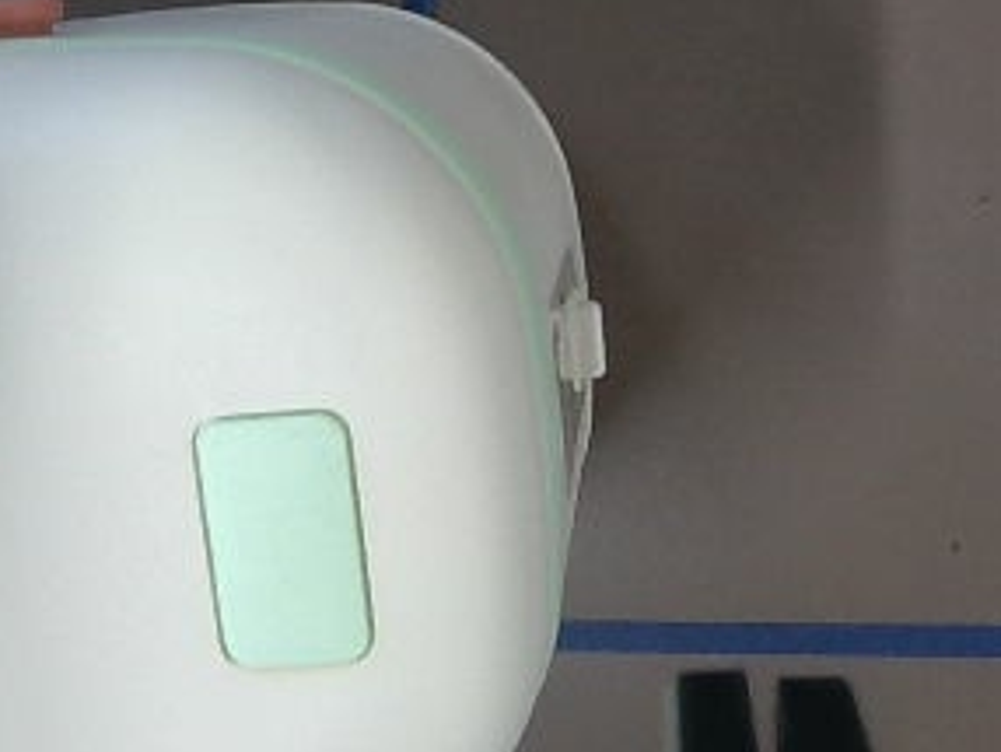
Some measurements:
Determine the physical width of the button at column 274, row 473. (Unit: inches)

roughly 1.0 in

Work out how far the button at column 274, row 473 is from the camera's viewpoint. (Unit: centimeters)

roughly 25.3 cm

